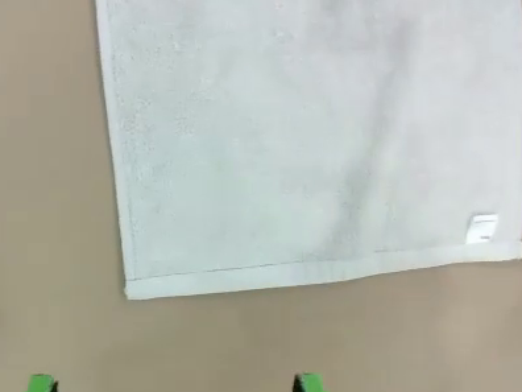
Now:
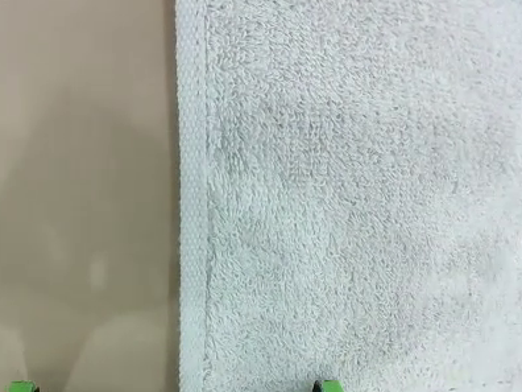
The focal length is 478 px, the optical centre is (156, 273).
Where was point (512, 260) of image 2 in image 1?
[281, 197]
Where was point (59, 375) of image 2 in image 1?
[68, 269]
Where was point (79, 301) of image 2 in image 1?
[76, 231]
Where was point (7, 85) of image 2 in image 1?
[43, 142]
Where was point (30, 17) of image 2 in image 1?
[51, 115]
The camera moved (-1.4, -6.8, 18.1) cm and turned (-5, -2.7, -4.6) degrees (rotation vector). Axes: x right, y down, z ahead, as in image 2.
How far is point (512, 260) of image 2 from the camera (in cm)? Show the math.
Same point in image 1: (281, 197)
Lens distortion: too large to triangulate
Depth ~ 12.9 cm
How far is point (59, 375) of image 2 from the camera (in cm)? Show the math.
Same point in image 1: (68, 269)
Lens distortion: small
Without the rotation = (68, 269) rotated by (5, 2.7, 4.6) degrees = (93, 221)
Disparity in y = 221 - 375 = -154 px
Pixels from centre = 221 - 273 = -52 px
Depth = (focal length * move down - pixels from centre * move ahead) / disparity = (478 * (-6.8) - (-52) * 18.1) / (-154) = (-3250.4 - (-941.2)) / (-154) = -2309.2 / (-154) = 15.0 cm
